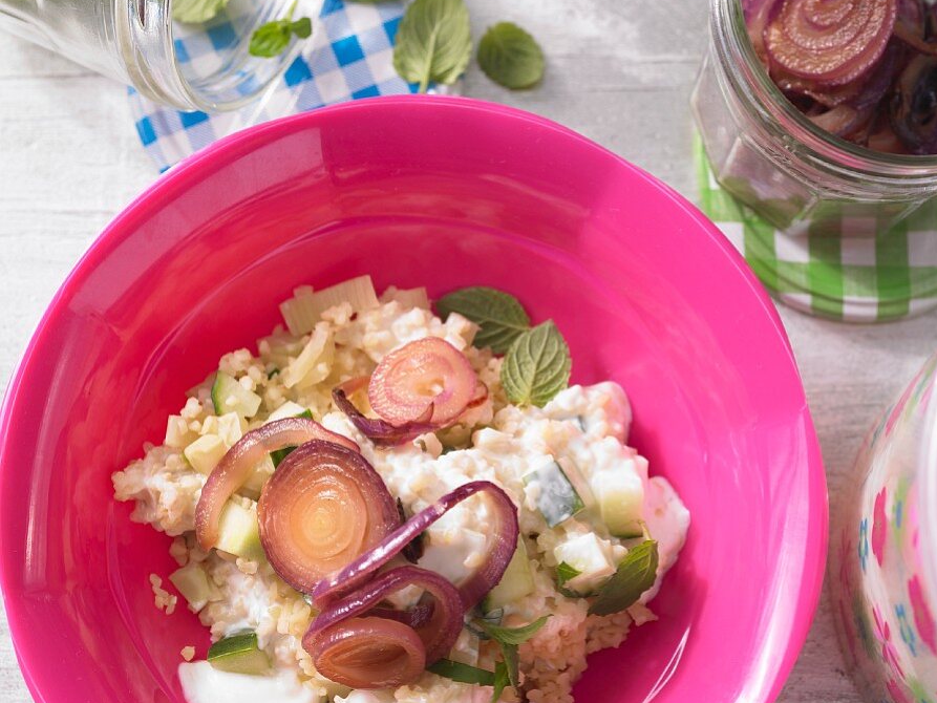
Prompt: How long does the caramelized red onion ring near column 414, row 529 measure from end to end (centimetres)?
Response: 4.5 cm

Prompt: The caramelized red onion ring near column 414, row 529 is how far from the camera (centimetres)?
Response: 32.1 cm

